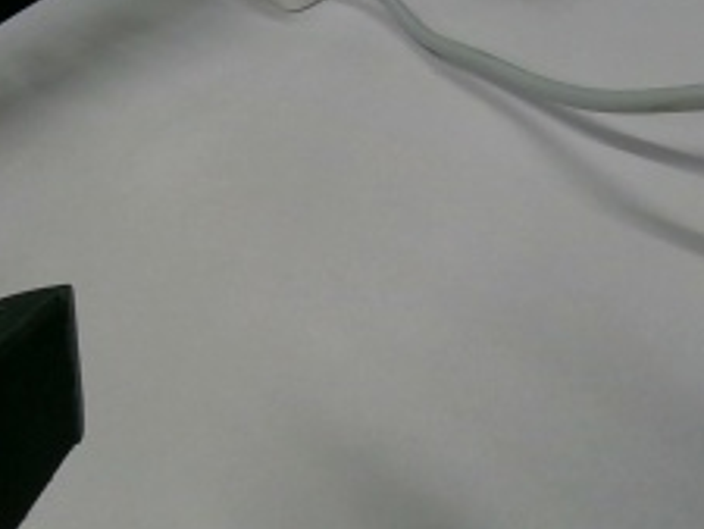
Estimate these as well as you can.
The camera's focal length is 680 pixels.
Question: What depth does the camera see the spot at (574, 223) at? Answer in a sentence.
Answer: In camera coordinates, the spot at (574, 223) has a depth of 21.6 centimeters.

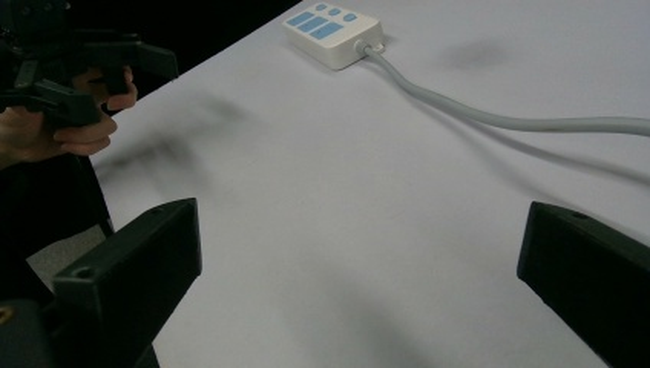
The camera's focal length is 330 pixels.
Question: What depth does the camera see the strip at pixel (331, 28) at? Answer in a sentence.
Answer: In camera coordinates, the strip at pixel (331, 28) has a depth of 38.2 centimeters.

